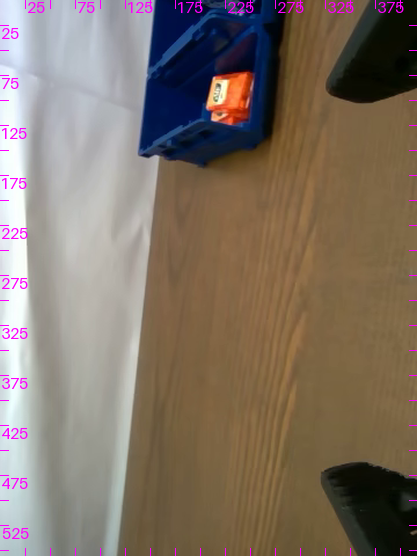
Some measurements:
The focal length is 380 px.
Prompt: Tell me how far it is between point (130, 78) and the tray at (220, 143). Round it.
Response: 26 cm

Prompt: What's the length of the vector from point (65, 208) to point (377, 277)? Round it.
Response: 43 cm

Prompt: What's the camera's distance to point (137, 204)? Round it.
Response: 59 cm

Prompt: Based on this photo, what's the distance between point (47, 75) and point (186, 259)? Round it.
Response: 30 cm

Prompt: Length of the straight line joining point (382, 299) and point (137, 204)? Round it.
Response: 42 cm

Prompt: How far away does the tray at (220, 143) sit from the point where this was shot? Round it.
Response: 40 cm

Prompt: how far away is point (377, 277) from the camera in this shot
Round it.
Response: 27 cm

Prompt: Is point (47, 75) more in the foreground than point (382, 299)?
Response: No

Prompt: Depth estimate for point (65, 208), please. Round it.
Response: 53 cm

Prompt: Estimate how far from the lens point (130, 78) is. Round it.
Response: 56 cm

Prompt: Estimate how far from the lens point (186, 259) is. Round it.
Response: 51 cm

